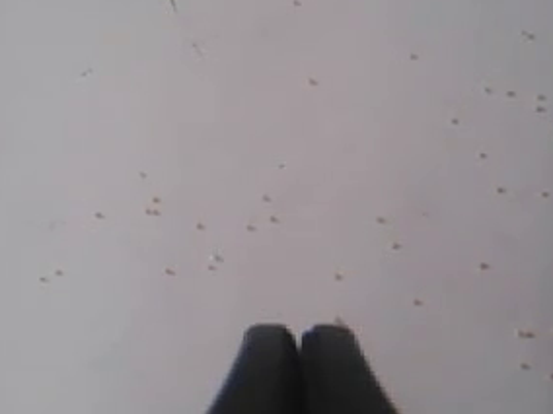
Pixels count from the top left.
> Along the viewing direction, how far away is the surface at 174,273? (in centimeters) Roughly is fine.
30
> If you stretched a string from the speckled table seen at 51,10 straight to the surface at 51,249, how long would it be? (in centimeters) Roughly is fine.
8
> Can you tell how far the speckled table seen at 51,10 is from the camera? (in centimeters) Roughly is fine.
31
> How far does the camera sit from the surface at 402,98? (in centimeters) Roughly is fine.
30
